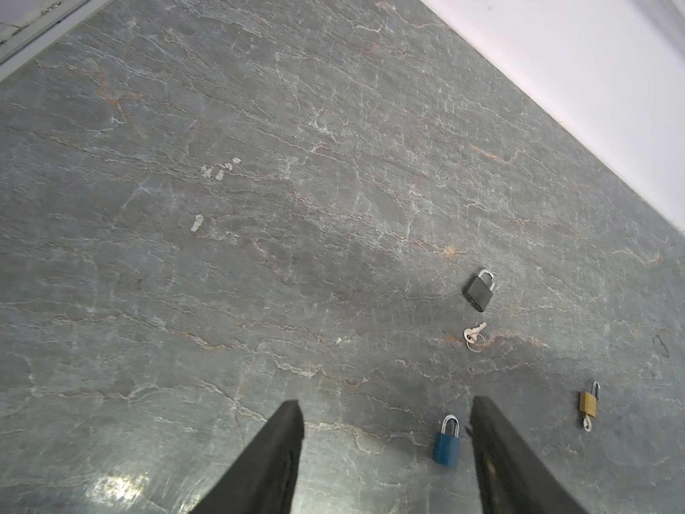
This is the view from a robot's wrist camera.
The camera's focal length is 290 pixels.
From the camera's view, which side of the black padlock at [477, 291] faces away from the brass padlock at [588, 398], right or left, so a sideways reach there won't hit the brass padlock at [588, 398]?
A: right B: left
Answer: B
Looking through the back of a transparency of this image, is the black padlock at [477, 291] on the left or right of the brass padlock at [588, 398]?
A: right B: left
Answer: A
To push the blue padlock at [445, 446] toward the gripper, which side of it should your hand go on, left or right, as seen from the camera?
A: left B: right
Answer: B
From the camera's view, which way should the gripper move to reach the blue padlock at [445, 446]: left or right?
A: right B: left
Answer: A
